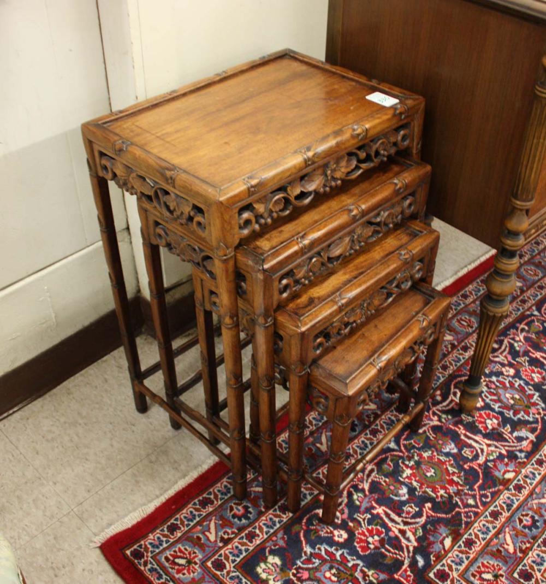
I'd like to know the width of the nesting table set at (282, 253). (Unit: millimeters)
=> 583 millimeters
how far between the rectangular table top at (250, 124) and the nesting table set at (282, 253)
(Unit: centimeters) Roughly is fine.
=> 27 centimeters
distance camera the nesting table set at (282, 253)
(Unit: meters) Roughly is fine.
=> 1.84 meters
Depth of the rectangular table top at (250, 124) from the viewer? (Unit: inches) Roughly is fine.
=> 77 inches
